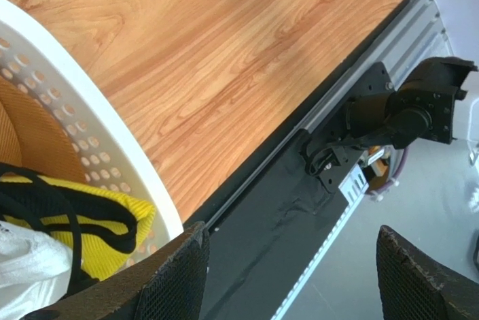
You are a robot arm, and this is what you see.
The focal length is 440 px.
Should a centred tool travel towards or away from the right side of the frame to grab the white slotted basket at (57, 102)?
Away from.
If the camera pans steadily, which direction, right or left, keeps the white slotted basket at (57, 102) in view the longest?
Left.
